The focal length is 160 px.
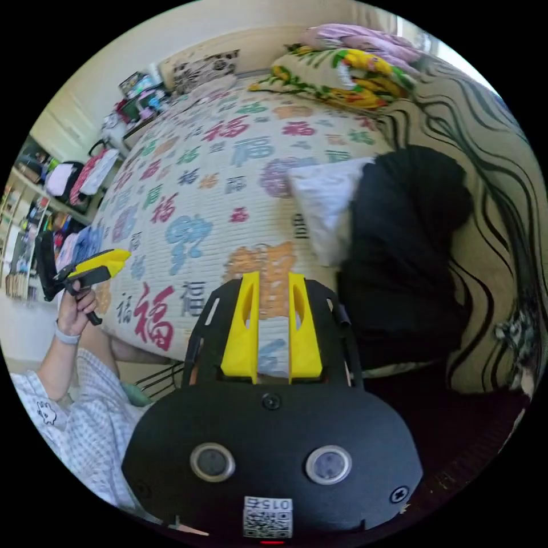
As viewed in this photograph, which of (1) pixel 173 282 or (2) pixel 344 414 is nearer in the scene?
(2) pixel 344 414

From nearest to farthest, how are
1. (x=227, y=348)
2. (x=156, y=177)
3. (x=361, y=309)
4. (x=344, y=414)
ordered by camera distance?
(x=344, y=414)
(x=227, y=348)
(x=361, y=309)
(x=156, y=177)

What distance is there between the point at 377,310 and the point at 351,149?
1.465ft

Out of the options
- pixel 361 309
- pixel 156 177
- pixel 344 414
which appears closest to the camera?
pixel 344 414

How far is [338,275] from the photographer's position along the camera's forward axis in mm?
269

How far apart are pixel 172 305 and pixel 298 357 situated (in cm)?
32.9

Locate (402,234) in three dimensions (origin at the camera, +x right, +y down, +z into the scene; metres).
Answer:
(0.183, -0.061, 0.185)

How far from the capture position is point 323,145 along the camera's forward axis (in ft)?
1.144

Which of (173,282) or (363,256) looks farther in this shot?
(173,282)

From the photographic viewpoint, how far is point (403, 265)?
0.181 meters

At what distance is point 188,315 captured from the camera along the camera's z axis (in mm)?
289

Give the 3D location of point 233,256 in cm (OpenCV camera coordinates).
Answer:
(-8.2, -3.9, 30.1)

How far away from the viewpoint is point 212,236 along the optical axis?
0.318 m

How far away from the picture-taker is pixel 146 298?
12.33 inches

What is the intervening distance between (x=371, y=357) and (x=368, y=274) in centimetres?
12.2

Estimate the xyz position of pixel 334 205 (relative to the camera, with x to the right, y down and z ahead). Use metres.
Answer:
(0.091, -0.110, 0.223)

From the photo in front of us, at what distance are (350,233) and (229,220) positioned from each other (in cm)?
23.8

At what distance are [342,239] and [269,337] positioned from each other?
0.203m

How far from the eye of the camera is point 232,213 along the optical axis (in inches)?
12.67

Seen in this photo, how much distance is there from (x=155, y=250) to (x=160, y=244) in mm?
20

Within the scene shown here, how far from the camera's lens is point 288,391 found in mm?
47

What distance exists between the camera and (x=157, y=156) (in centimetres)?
45.4

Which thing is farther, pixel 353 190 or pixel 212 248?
pixel 212 248
